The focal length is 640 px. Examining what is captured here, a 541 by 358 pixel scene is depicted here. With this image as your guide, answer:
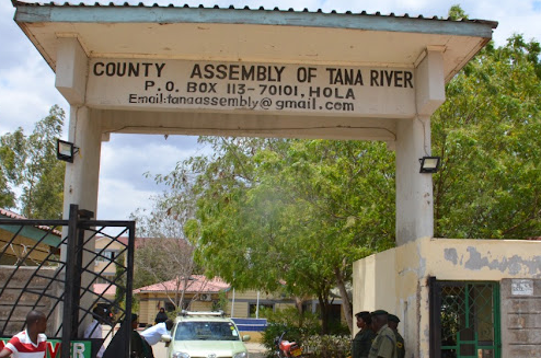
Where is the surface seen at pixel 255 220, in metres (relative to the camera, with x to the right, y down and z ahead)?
(-0.35, 0.98, 14.98)

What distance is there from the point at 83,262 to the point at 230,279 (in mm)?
11084

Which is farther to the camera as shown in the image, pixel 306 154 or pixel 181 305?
pixel 181 305

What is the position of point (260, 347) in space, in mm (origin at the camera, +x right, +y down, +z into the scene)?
(-460, 7456, 27929)

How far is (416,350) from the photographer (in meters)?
8.04

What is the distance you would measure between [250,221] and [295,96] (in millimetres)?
6670

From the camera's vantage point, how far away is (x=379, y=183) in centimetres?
1279

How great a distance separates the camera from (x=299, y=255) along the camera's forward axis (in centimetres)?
1607

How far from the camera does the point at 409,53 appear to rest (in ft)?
28.7

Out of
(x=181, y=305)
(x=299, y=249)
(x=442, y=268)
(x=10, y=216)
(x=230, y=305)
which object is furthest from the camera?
(x=230, y=305)

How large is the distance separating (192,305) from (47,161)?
14.5 meters

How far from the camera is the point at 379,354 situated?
7845 mm

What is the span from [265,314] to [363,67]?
30083 millimetres

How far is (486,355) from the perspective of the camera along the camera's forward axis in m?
8.34

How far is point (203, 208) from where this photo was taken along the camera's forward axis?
17.4m

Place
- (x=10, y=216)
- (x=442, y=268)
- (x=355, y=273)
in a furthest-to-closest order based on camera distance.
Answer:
(x=355, y=273) > (x=10, y=216) > (x=442, y=268)

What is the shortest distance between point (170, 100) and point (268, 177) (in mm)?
5649

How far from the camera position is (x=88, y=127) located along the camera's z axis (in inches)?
349

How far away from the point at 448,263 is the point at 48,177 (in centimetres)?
3419

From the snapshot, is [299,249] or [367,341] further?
[299,249]

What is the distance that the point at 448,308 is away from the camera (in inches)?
333

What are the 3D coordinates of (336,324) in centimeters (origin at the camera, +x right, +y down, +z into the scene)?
(250, 549, 2383)

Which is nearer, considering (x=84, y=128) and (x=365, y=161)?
(x=84, y=128)
